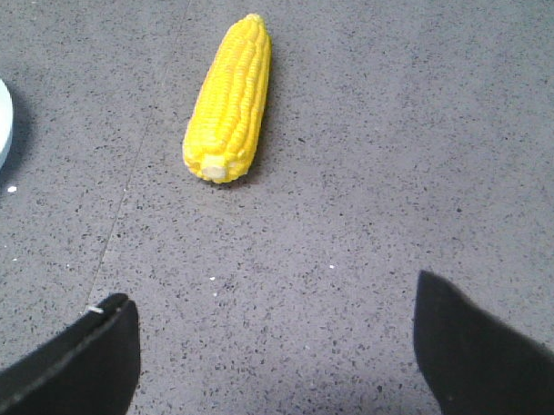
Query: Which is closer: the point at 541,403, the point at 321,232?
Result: point at 541,403
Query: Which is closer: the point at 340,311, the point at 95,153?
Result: point at 340,311
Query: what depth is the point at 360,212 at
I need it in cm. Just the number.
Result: 31.4
